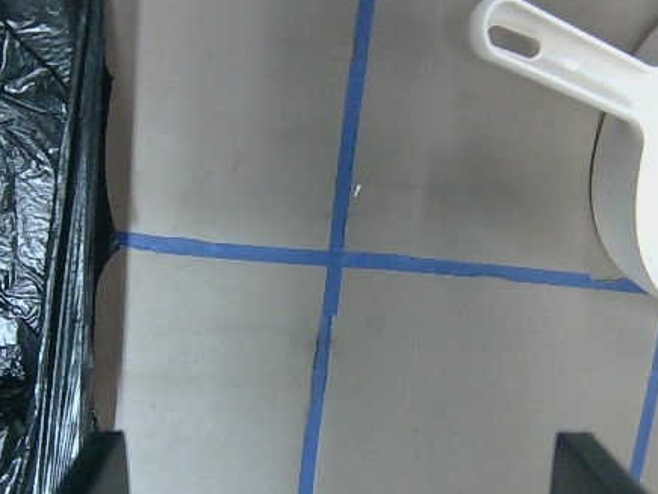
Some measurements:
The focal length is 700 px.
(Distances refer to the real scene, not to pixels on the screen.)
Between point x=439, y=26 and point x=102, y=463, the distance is 38.3 cm.
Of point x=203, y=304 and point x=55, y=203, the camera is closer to point x=55, y=203.
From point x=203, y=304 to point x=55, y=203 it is 11.5 cm.
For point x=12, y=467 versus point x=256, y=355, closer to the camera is point x=12, y=467.
